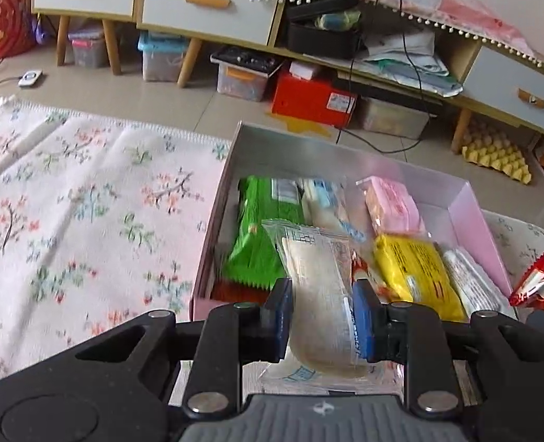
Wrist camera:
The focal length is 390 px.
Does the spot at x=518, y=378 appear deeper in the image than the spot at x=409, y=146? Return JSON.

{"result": false}

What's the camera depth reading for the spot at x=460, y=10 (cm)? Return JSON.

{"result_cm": 81.4}

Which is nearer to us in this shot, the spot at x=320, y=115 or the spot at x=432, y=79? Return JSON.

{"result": "spot at x=432, y=79"}

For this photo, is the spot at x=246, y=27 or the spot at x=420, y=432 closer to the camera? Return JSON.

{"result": "spot at x=420, y=432"}

